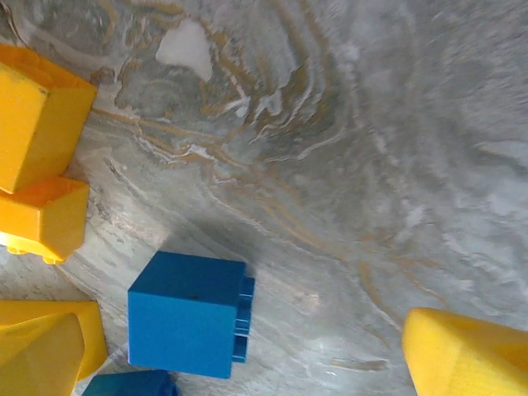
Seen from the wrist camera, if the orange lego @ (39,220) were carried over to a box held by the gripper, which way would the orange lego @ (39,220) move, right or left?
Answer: right
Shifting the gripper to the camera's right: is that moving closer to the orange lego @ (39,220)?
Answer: no
